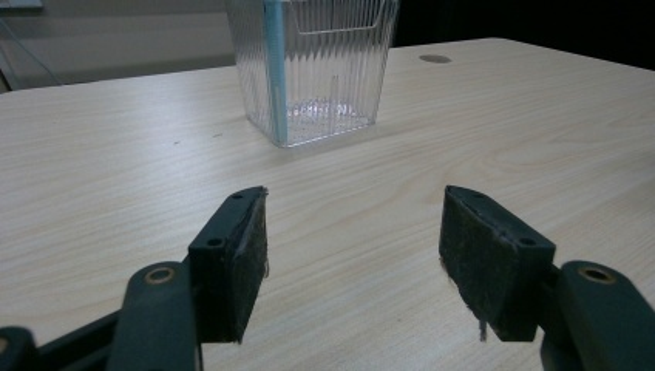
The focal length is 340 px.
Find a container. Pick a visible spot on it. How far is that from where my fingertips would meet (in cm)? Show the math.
Where the fingertips would meet: at (356, 208), depth ≈ 11.4 cm
Container: at (309, 42), depth ≈ 22.6 cm
Ahead = object depth - fingertip depth = 22.6 - 11.4 = 11.2 cm
Right of the fingertips ≈ -2.2 cm
Down from the fingertips ≈ -10.4 cm
Straight-line distance = √(ahead² + right² + down²) = √(11.2² + (-2.2)² + (-10.4)²) = 15.4 cm
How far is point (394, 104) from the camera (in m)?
0.35
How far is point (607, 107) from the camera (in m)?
0.36
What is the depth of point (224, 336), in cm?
7.3
